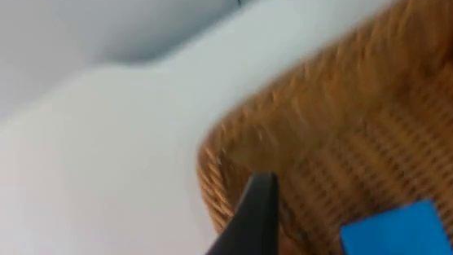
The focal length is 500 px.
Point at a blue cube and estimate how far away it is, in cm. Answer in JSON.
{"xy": [410, 230], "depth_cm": 25.6}
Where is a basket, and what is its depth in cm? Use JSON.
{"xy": [383, 124], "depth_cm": 33.2}
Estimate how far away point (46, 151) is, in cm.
37.0
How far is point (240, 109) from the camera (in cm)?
29.3
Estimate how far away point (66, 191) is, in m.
0.356
